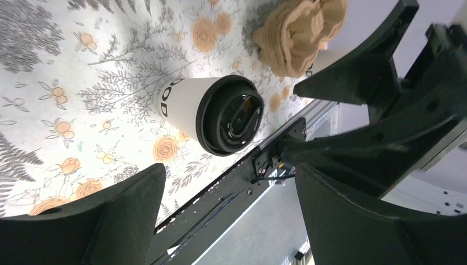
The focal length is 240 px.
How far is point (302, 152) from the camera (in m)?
0.187
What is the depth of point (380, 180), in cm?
17.0
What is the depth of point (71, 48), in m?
0.234
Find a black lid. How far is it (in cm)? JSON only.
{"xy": [231, 109], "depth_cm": 23.8}
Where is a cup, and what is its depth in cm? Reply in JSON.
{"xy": [213, 106], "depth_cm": 23.2}
